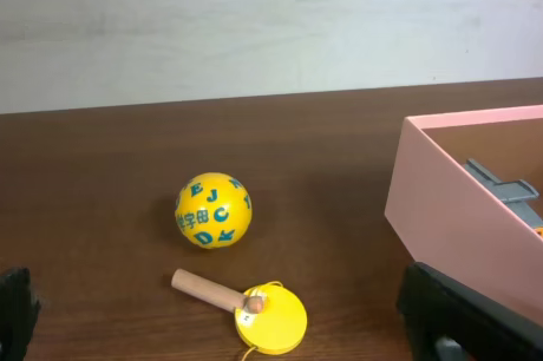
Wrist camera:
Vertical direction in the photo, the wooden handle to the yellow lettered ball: up.
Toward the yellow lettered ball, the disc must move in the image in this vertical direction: up.
